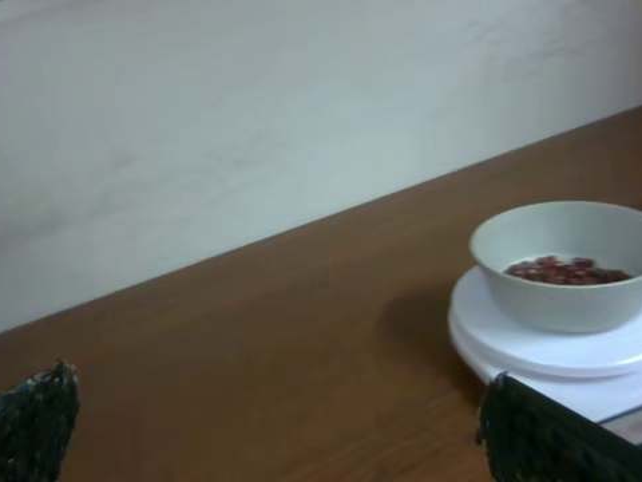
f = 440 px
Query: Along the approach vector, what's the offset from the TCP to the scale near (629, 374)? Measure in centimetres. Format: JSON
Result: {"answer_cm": 13.1}
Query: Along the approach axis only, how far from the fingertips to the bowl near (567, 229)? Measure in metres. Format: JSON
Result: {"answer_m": 0.244}
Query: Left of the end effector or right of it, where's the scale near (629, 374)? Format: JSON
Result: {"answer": "right"}
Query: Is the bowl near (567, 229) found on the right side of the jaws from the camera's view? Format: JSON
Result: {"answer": true}
